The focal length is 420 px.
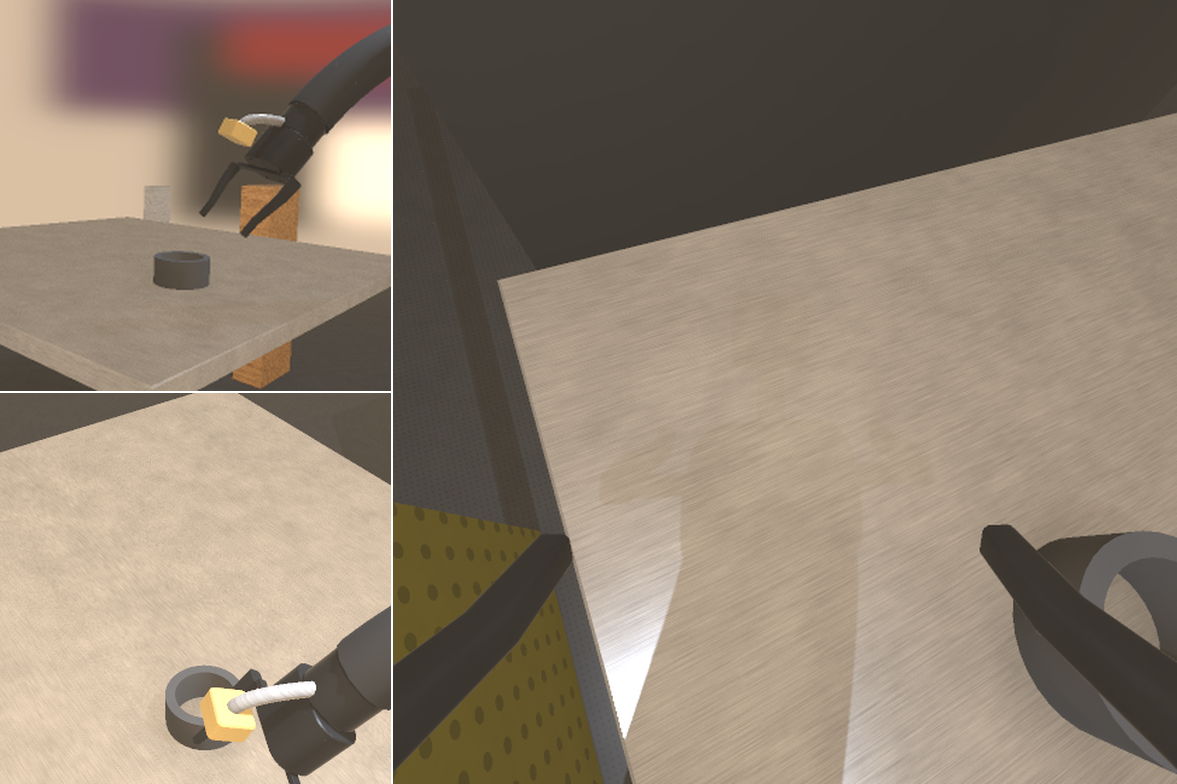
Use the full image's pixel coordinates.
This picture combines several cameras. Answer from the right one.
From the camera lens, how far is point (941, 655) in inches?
8.85

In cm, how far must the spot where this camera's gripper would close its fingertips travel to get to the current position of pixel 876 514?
15.4

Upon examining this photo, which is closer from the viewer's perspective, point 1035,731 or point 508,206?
point 1035,731

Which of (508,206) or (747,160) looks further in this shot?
(747,160)

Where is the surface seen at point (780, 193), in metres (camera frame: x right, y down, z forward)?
(-0.006, -0.260, 0.556)

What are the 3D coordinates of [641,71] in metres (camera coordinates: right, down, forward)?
(-0.122, -0.272, 0.361)

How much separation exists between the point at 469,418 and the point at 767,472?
103.5cm

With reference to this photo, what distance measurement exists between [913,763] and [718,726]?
9.6 centimetres

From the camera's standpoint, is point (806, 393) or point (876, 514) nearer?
point (876, 514)

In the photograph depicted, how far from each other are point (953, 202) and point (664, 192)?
1.018 feet

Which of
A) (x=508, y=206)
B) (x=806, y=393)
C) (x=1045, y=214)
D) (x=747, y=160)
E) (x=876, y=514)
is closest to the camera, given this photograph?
(x=876, y=514)

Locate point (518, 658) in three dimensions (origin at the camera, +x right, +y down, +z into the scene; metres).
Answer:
(-0.409, 0.409, 0.651)

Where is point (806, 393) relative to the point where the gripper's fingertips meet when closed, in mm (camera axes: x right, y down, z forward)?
(16, -39, 163)

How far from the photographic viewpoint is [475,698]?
52.4 centimetres

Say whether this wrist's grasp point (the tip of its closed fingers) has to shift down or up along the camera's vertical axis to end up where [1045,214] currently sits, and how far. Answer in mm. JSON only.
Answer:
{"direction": "up", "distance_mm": 194}

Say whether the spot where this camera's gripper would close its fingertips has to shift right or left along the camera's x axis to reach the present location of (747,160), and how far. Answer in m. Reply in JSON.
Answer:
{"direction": "left", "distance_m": 0.042}

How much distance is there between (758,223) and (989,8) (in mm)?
383

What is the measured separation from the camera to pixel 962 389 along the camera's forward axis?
0.289 metres

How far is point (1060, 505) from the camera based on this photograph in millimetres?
266

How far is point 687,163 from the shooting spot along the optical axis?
45.7cm

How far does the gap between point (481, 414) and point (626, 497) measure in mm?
983

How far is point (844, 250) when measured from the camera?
1.055 feet

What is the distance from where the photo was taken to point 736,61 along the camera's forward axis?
385 millimetres

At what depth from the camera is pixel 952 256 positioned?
334mm

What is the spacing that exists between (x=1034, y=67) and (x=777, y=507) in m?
0.659

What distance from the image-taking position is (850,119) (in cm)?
49.8

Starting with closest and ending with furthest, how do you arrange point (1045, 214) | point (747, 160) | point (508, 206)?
point (1045, 214) < point (508, 206) < point (747, 160)
